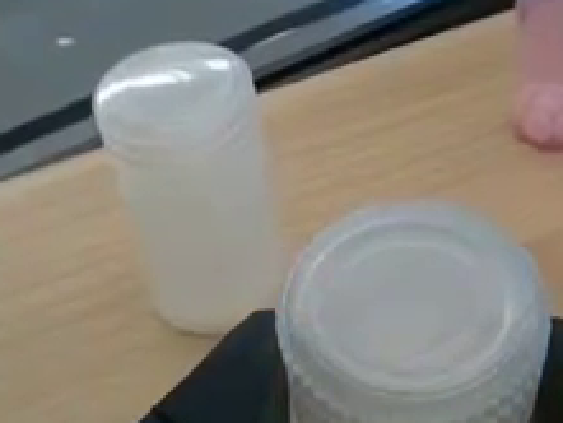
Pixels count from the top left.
Prompt: Find the real distance, not the image one, between pixel 24,1 and the white ribbed cap at 411,398.
Response: ~226.9 centimeters

Prompt: Hey, which is nearer the camera, pixel 36,205 or the white ribbed cap at 411,398?
Response: Going with the white ribbed cap at 411,398.

Prompt: Need the camera-distance difference: pixel 398,128 minus pixel 523,380.
Response: Close to 15.0 centimeters.

Prompt: Is the gap between the camera and pixel 401,365 smaller than 6.5 centimeters? Yes or no?
Response: no

Prompt: Is pixel 24,1 more remote from the camera than pixel 429,26? Yes or no?
Response: yes

